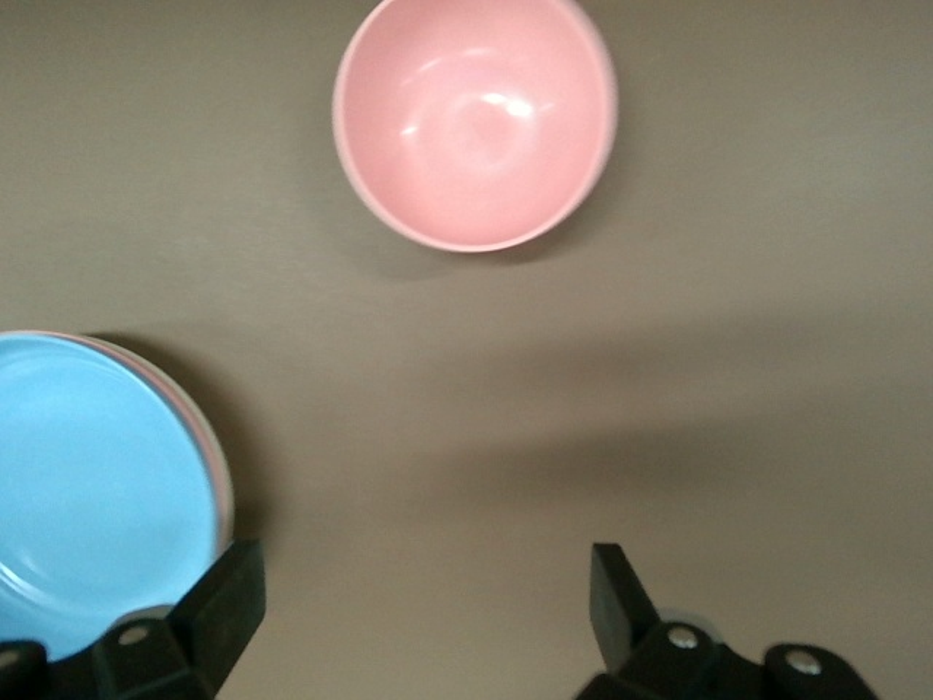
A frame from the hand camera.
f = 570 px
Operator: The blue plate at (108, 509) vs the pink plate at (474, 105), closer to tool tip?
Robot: The pink plate sits closer.
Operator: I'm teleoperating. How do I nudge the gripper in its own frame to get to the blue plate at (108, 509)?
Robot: You'd move 21.6 cm to the left, 6.2 cm down and 18.6 cm forward.
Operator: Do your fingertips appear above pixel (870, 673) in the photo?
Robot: Yes.
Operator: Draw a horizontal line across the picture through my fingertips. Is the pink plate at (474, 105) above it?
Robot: Yes.
